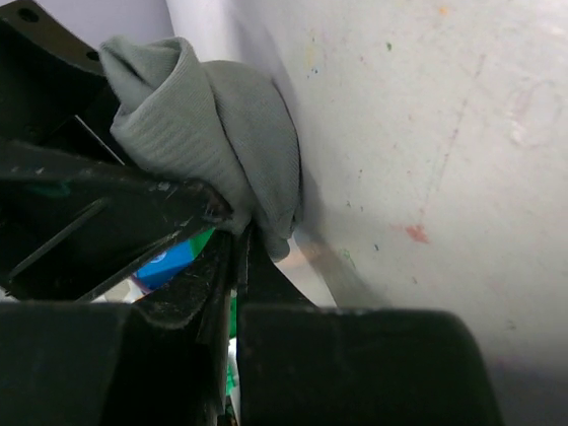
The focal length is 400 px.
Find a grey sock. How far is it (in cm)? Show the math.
Position in the image: (211, 122)
Endpoints: (102, 44), (301, 197)
Size in the image = sqrt((301 - 102)^2 + (197 - 44)^2) = 251 px
Physical size ≈ 7.8 cm
Depth = focal length * physical size / size in the image = 400 * 7.8 / 251 = 12.4 cm
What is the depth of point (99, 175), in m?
0.114
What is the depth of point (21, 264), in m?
0.132
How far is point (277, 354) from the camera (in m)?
0.031
